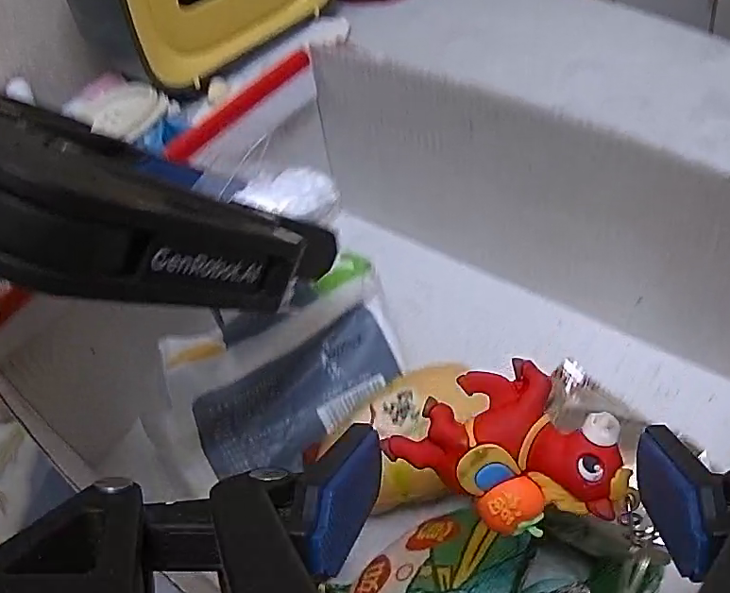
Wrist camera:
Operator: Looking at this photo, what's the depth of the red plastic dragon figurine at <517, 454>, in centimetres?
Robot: 13.3 cm.
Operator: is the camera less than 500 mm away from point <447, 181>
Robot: Yes.
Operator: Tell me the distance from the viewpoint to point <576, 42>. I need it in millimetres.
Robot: 482 mm.
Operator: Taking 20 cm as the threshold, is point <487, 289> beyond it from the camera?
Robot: Yes.
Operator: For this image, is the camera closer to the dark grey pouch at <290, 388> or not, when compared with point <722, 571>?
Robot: No.
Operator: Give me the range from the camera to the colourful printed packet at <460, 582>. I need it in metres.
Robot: 0.212 m.
